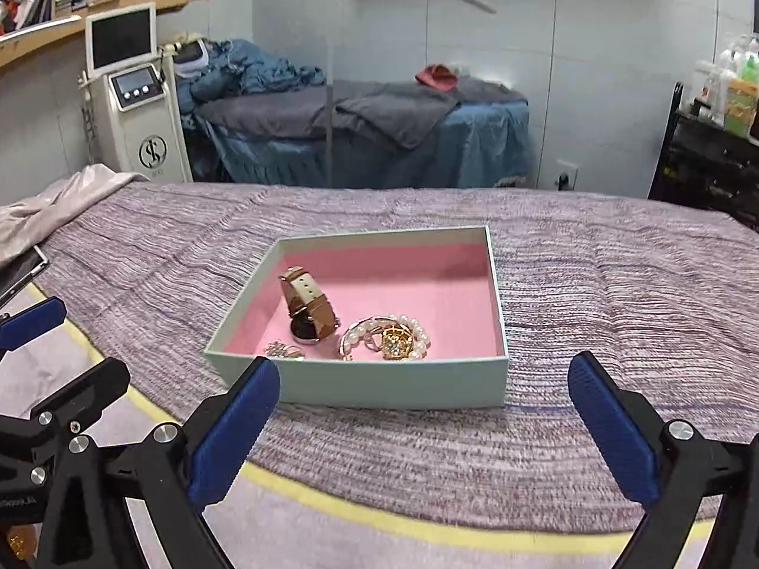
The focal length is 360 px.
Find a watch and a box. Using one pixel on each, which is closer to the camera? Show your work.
Watch: pixel (315, 320), depth ~ 25.4 cm
Box: pixel (436, 278), depth ~ 32.9 cm
Comparison: 25.4 < 32.9
Answer: watch
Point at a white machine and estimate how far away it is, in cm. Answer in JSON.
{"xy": [131, 112], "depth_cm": 97.6}
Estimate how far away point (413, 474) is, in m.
0.177
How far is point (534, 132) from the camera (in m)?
1.320
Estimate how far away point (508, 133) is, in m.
1.016
